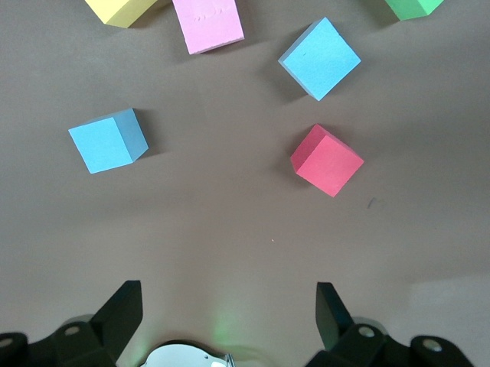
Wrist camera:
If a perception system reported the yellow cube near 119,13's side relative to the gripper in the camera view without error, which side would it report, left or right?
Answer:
left
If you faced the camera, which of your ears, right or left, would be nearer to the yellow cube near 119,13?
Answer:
right
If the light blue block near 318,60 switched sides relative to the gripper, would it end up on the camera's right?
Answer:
no
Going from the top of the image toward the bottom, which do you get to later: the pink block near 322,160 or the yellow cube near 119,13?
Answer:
the pink block
